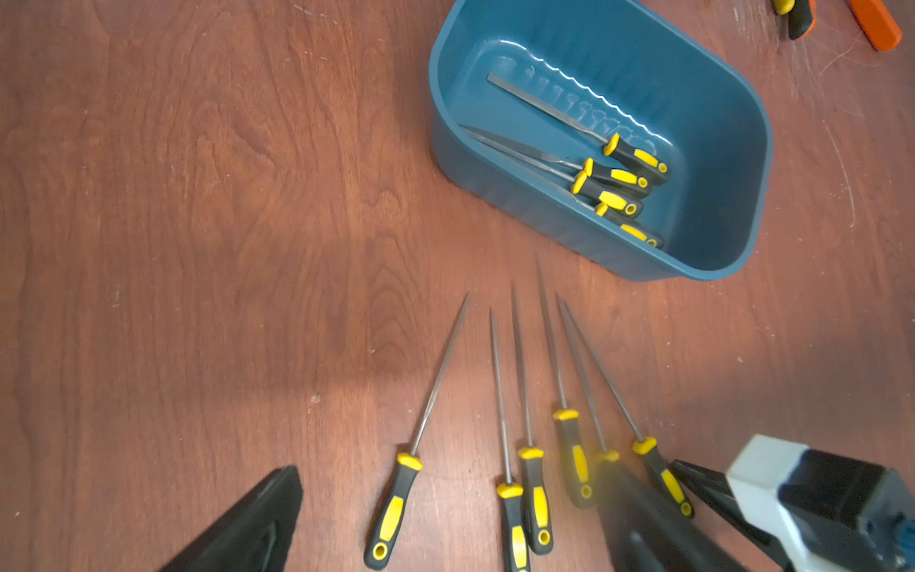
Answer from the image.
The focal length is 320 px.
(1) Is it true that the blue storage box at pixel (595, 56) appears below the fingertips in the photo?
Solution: No.
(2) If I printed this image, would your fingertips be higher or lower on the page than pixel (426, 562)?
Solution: In the image, the fingertips appear higher than pixel (426, 562).
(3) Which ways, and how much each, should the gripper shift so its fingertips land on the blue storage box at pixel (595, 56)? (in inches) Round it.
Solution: Estimate: 5 inches to the right, 5 inches up and 10 inches forward.
